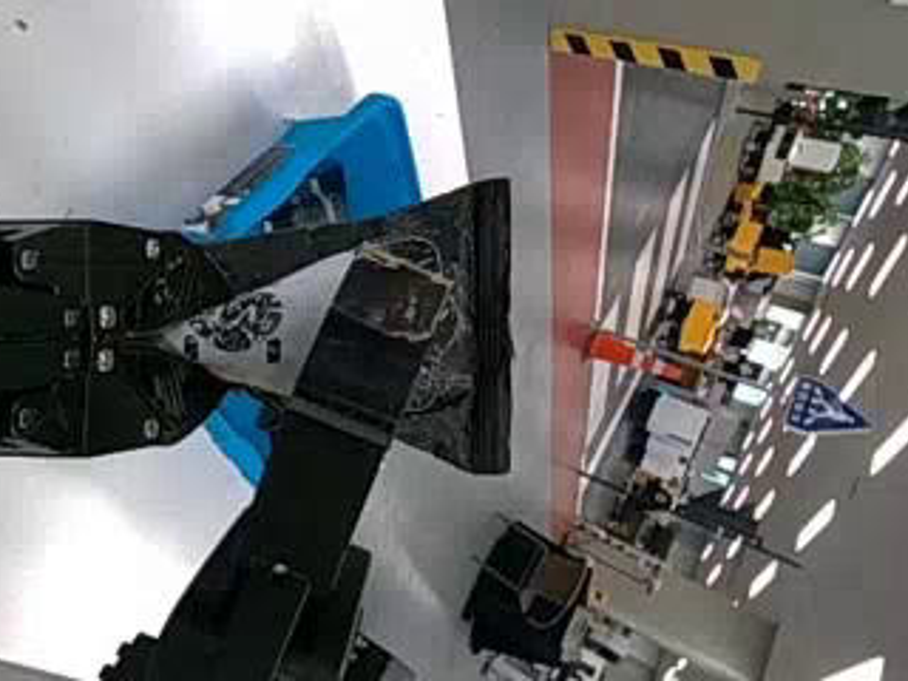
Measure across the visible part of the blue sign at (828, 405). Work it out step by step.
True span ≈ 31.0 cm
Edge pixels: (828, 387), (828, 432)
Span in pixels = 432 - 387 = 45 px
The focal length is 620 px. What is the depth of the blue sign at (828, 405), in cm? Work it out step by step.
Depth = focal length × true span / span in pixels = 620 × 31.0 / 45 = 427.1 cm
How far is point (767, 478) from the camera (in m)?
7.357
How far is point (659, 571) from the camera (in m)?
6.960
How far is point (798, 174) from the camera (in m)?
8.623
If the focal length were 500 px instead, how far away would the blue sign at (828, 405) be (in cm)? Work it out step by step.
Depth = focal length × true span / span in pixels = 500 × 31.0 / 45 = 344.4 cm
